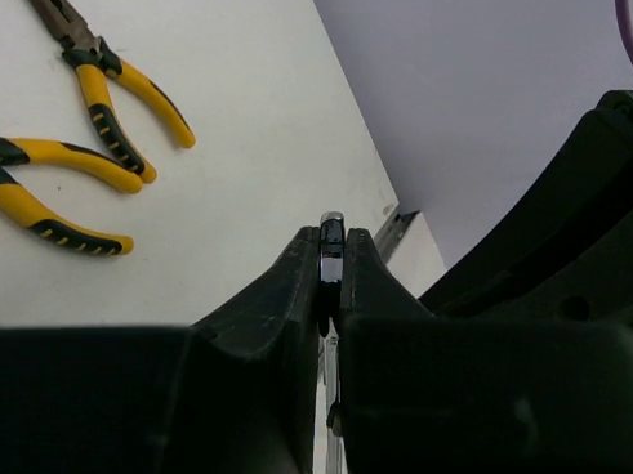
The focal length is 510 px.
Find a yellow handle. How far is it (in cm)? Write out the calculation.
Location: (44, 152)
Edge pixels: (9, 139), (141, 181)
Apparent size = sqrt((141 - 9)^2 + (181 - 139)^2) = 139 px
Physical size ≈ 7.7 cm
Depth = focal length * physical size / apparent size = 510 * 7.7 / 139 = 28.3 cm
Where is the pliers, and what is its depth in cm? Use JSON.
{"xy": [87, 52], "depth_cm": 31.5}
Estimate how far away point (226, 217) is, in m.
0.406
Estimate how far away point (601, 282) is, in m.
0.129
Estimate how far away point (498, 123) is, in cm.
72.4
